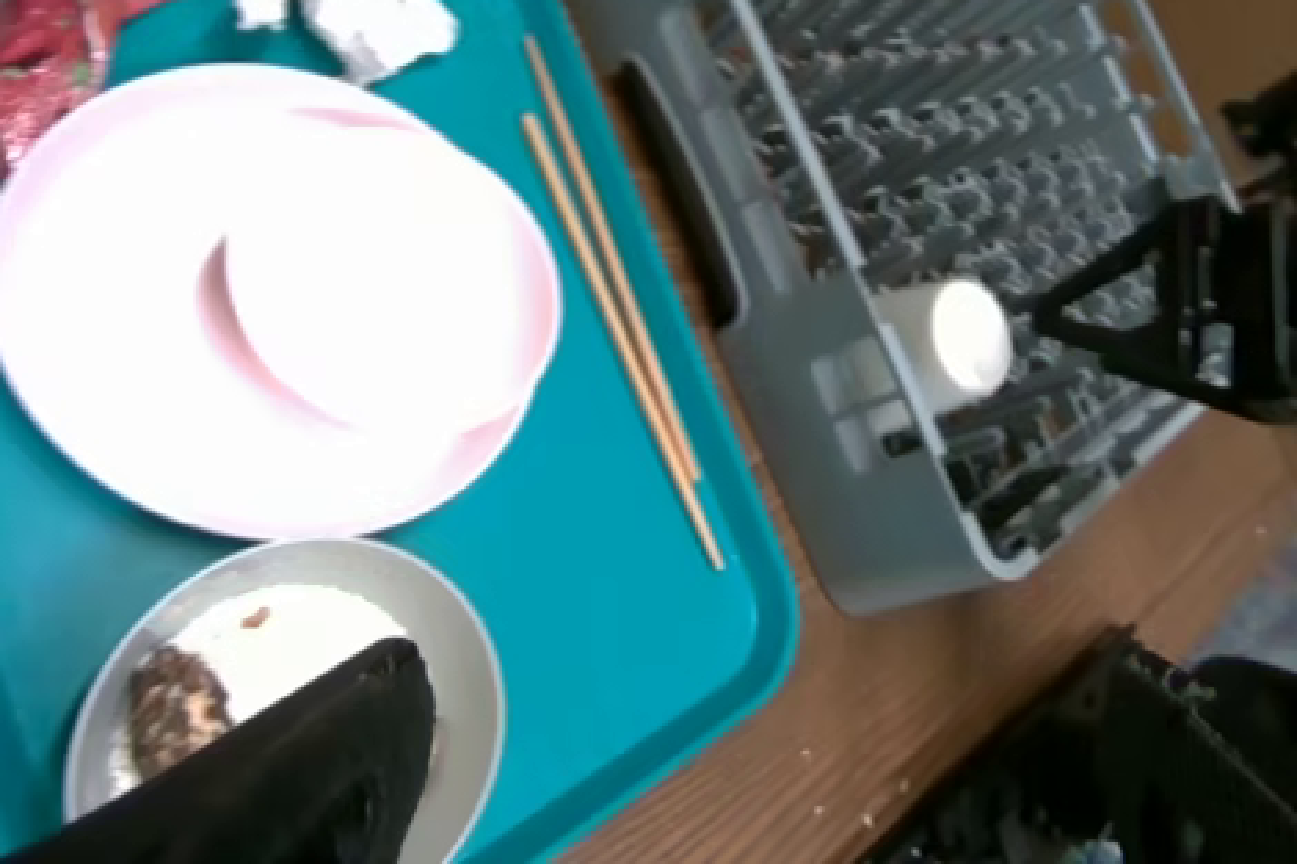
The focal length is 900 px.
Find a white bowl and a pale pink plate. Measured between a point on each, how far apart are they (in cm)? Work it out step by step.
White bowl: at (365, 570), depth ≈ 31.2 cm
Pale pink plate: at (139, 379), depth ≈ 29.6 cm
Difference across the image ≈ 9.6 cm
Depth difference = 31.2 − 29.6 = 1.6 cm
Distance = √(difference across the image² + depth difference²) = √(9.6² + 1.6²) = 9.7 cm
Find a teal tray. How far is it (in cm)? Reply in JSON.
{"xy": [647, 641], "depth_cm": 40.2}
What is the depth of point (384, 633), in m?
0.320
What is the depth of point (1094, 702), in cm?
53.9
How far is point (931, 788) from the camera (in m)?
0.482
